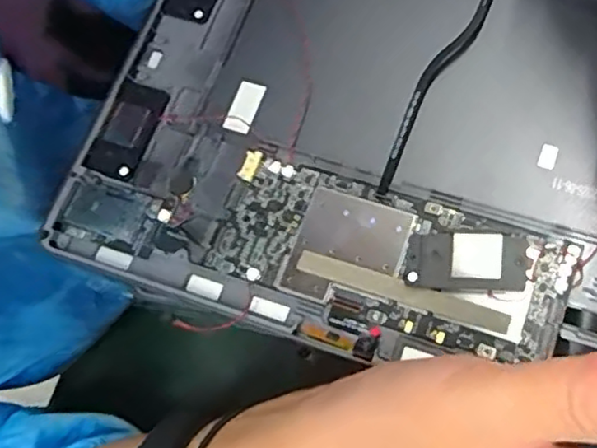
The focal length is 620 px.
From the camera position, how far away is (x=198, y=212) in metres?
0.238

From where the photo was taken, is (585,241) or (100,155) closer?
(585,241)

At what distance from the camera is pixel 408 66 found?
416 millimetres

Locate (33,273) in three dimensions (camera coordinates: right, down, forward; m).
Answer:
(-0.099, 0.019, 0.274)

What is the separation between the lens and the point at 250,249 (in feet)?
0.747

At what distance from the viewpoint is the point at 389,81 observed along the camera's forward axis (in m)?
0.422

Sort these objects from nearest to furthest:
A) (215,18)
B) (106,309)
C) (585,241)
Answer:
(585,241) < (215,18) < (106,309)

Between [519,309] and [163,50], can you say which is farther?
[163,50]

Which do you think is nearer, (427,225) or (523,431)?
(523,431)

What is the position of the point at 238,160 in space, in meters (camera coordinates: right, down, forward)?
(-0.020, -0.024, 0.239)

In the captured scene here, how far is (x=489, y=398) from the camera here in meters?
0.150

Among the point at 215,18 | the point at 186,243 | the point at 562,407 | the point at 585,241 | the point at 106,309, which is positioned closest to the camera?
the point at 562,407

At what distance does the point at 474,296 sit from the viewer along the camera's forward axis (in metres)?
0.195

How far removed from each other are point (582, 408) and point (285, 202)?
127mm

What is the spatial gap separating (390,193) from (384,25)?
0.237 m

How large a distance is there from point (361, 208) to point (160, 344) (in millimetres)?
176

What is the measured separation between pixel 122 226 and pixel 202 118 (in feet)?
0.161

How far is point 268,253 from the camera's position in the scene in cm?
22.5

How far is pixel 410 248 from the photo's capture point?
0.205m

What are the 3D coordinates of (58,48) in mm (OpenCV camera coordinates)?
(-88, -68, 265)

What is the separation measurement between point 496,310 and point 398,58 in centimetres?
26.5

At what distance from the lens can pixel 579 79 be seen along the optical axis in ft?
0.689

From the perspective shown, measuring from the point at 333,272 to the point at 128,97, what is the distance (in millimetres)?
108
